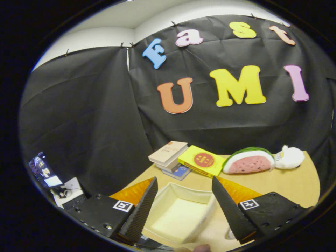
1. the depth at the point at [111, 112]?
904 millimeters.
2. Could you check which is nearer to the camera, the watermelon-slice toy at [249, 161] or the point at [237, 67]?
The watermelon-slice toy at [249, 161].
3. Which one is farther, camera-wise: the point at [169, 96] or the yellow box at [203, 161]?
The point at [169, 96].
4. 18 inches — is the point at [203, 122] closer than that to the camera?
No.
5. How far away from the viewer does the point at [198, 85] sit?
776 millimeters.
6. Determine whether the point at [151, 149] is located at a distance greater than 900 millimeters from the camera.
Yes.
